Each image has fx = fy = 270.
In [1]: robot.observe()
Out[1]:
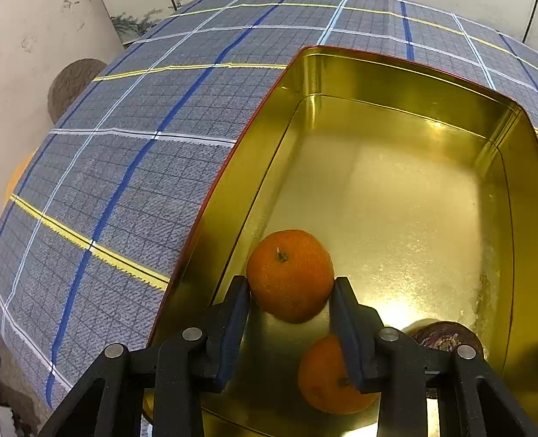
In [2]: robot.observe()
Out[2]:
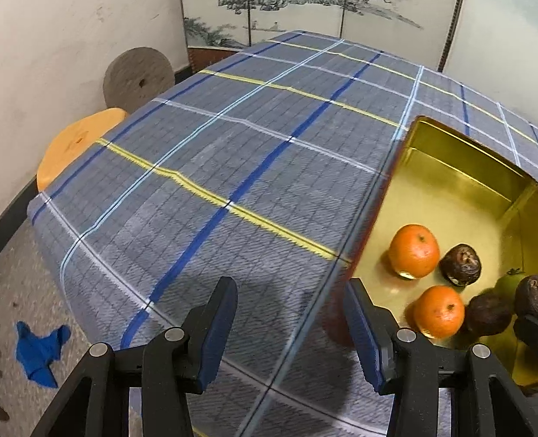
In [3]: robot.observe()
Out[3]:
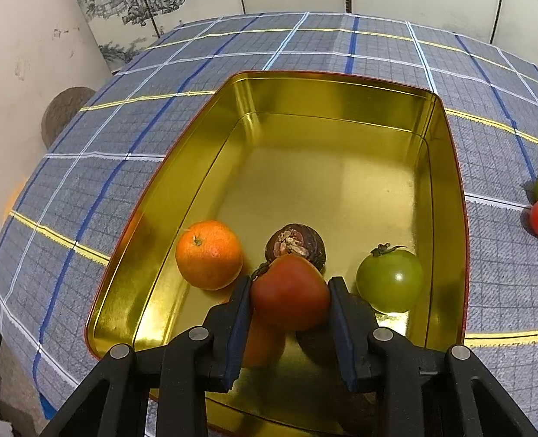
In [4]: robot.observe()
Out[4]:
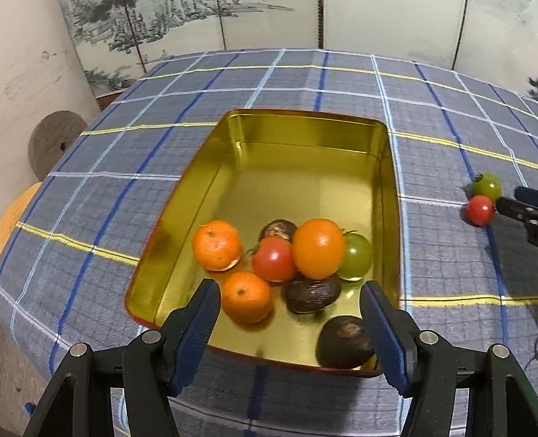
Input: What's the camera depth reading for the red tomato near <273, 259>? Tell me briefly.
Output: 18.0 centimeters or so.
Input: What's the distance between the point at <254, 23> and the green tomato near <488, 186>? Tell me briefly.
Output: Roughly 102.6 centimeters.
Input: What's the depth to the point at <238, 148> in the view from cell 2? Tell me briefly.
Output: Close to 27.5 centimeters.
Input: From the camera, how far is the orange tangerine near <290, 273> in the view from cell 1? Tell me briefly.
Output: About 10.8 centimeters from the camera.
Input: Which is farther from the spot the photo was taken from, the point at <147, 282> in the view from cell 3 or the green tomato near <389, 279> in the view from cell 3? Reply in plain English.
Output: The point at <147, 282> in the view from cell 3, I'd say.
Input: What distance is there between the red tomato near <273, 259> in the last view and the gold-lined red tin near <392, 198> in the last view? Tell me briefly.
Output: About 10.8 centimeters.
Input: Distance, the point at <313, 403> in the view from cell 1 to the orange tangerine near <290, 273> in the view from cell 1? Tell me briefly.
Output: ~5.9 centimeters
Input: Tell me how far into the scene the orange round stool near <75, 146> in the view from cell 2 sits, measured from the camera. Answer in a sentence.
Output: It's about 57.2 centimeters away.
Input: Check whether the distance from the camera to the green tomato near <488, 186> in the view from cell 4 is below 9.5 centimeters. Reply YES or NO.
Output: NO
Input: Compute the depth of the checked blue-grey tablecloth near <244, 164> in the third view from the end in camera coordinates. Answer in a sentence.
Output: The checked blue-grey tablecloth near <244, 164> in the third view from the end sits about 26.1 centimeters away.
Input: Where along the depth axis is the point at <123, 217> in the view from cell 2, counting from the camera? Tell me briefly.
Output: Estimated at 22.4 centimeters.
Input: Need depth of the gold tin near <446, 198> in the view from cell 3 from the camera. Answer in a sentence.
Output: I'd estimate 13.4 centimeters.
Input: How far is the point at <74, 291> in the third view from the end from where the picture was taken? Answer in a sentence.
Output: That's 18.1 centimeters.
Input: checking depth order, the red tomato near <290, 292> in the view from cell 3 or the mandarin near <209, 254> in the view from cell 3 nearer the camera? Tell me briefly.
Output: The red tomato.
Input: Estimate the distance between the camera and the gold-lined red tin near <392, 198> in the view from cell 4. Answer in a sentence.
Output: The depth is 19.8 centimeters.
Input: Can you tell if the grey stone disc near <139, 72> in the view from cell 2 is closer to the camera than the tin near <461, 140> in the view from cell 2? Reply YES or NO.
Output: NO
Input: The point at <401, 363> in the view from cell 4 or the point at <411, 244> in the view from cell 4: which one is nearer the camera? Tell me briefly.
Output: the point at <401, 363> in the view from cell 4
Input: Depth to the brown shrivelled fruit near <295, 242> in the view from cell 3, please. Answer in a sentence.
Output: Its depth is about 14.5 centimeters.
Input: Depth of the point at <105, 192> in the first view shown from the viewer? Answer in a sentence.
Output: It's 19.3 centimeters away.
